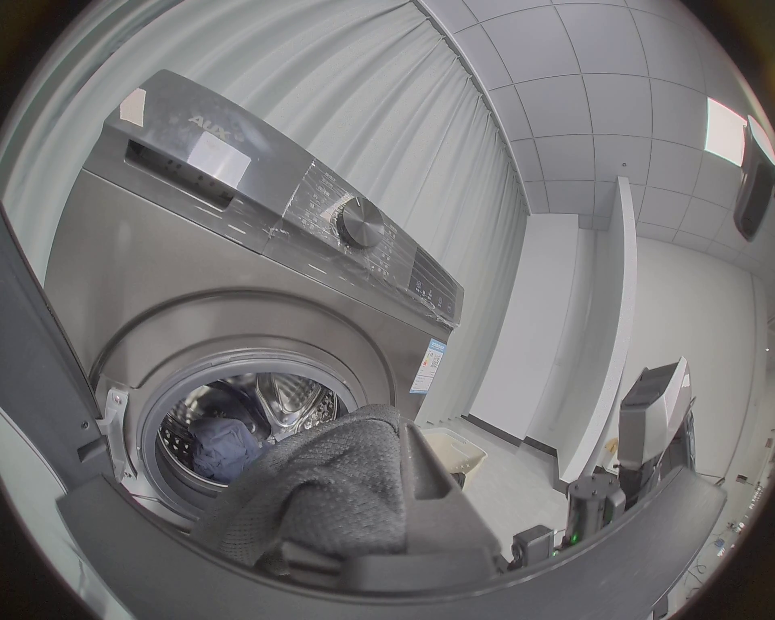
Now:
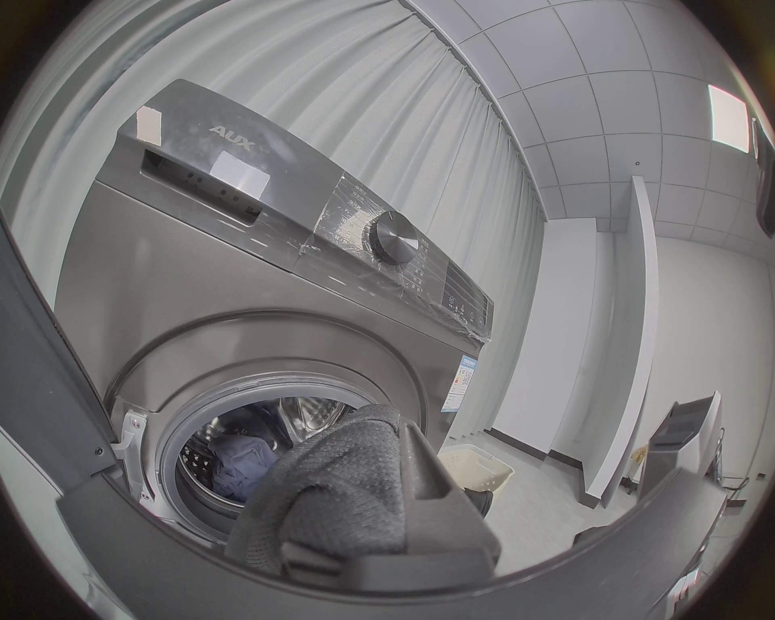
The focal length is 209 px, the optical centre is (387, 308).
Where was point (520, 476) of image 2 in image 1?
[495, 460]
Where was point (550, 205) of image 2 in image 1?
[534, 199]
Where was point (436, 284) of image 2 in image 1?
[403, 268]
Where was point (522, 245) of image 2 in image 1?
[503, 237]
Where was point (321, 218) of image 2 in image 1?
[289, 204]
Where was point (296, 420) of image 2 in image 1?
[273, 403]
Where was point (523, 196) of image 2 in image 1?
[507, 189]
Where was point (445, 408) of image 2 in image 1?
[413, 390]
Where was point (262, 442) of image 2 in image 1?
[241, 424]
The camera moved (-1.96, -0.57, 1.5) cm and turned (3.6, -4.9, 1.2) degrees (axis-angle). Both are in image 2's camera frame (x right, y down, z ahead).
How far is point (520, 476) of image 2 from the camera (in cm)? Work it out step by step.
Match in image 1: (495, 460)
Lens distortion: too large to triangulate
Depth ≈ 119.7 cm
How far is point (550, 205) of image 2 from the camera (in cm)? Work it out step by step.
Match in image 1: (534, 199)
Lens distortion: too large to triangulate
Depth ≈ 214.9 cm
